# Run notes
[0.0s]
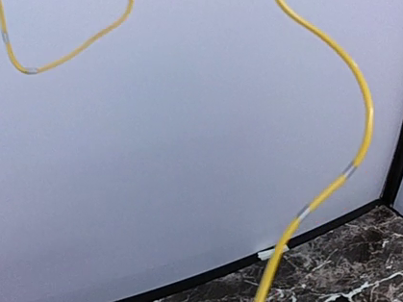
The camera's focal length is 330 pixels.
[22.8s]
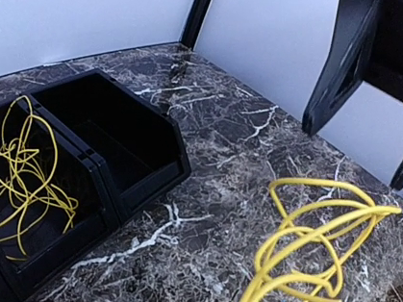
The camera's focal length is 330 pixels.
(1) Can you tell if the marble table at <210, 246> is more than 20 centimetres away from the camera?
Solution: yes
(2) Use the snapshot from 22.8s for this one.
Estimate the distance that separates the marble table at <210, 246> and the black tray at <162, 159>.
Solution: roughly 11.9 centimetres
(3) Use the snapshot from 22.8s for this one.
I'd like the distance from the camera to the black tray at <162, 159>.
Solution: About 39.7 centimetres from the camera.
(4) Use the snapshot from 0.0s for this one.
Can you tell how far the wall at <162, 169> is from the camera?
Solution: Maybe 43.6 centimetres.
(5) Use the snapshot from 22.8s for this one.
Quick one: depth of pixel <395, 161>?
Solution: Somewhere near 61.5 centimetres.
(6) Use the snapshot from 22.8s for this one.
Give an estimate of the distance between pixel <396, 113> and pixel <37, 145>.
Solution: Around 62.9 centimetres.
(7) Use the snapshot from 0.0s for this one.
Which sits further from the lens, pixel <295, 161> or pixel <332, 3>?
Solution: It's pixel <295, 161>.
